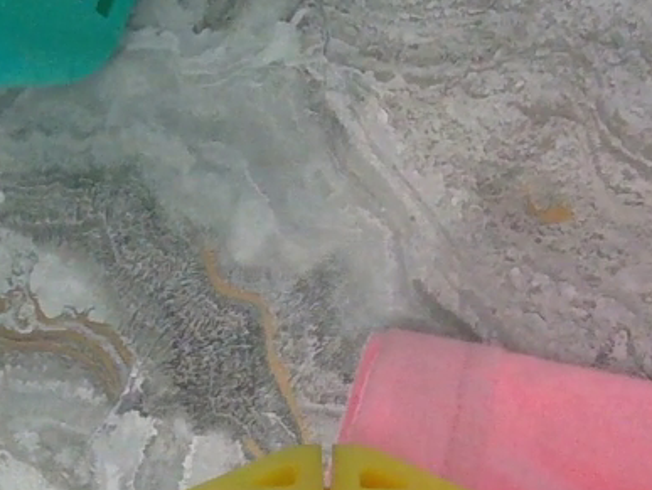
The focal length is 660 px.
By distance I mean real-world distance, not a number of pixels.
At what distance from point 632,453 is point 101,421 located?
0.12 metres

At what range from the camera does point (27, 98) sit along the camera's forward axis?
0.17m

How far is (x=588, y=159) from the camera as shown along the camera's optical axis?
0.447ft

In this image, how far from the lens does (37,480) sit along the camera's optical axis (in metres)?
0.17

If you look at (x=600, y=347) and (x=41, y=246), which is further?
(x=41, y=246)

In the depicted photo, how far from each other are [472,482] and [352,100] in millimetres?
85

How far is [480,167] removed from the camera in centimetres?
14.2

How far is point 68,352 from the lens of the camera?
16.6cm

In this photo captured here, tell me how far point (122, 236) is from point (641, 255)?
118 millimetres

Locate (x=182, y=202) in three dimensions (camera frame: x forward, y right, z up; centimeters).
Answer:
(15.9, -3.4, 1.0)

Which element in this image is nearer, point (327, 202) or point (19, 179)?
point (327, 202)

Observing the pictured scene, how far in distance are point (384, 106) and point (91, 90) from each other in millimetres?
75

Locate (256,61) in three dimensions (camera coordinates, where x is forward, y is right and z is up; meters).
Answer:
(0.154, -0.016, 0.043)

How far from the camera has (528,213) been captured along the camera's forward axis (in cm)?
13.9

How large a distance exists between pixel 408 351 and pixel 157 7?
10.2 centimetres

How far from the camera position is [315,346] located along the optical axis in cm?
15.0

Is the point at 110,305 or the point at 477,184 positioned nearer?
the point at 477,184

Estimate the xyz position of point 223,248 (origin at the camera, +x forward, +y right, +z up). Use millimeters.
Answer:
(156, -24, -1)

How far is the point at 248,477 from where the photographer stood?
79 millimetres

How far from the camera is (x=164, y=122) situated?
0.525 feet

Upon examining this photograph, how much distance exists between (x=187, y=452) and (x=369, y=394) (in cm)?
4.9
